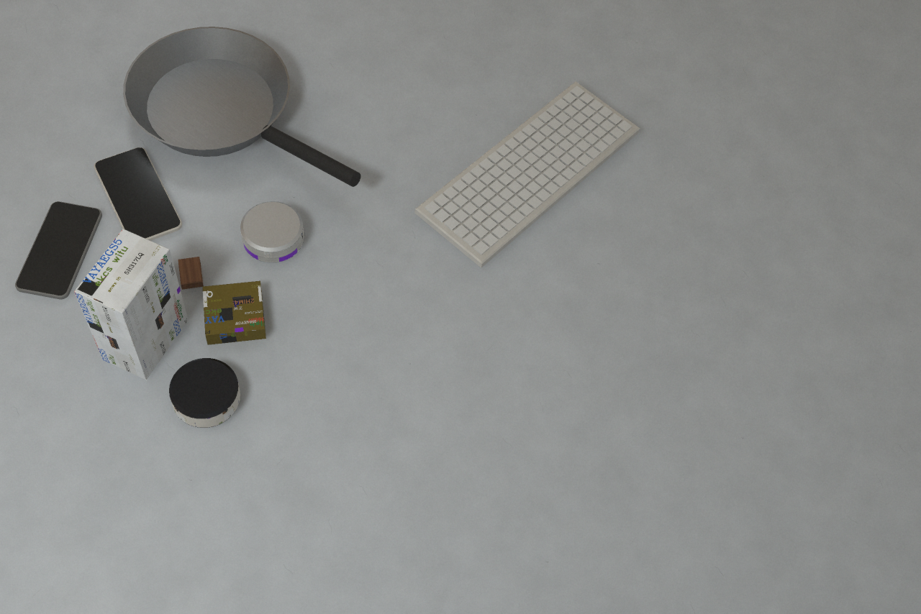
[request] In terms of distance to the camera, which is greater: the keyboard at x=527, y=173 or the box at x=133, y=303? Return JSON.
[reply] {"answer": "keyboard"}
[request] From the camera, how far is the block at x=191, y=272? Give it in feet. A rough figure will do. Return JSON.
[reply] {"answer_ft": 5}
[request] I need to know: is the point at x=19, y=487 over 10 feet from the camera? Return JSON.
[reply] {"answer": false}
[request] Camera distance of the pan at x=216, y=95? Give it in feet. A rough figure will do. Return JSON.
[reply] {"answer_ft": 5}
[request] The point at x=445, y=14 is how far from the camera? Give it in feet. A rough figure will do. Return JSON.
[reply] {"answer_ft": 6}
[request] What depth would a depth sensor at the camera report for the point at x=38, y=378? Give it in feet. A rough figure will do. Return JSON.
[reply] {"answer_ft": 5}
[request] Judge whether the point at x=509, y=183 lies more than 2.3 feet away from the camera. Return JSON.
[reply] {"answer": true}
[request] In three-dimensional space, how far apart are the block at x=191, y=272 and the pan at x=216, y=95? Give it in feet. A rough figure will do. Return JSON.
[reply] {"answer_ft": 1}
